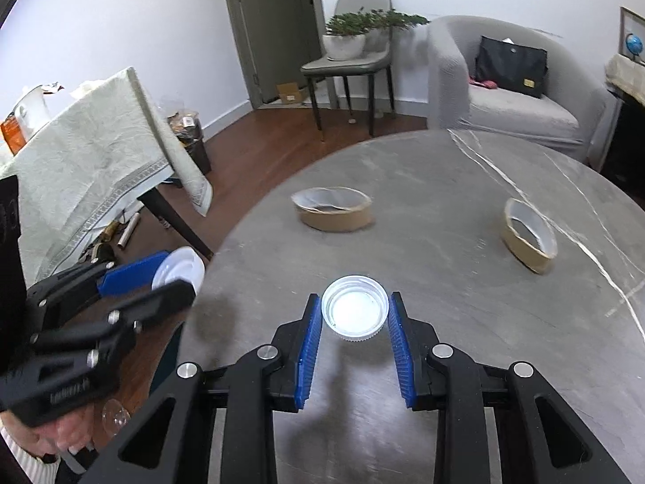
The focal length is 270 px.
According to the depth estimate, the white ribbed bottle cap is 124 mm from the camera.
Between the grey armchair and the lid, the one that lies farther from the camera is the grey armchair.
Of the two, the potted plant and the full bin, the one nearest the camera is the potted plant.
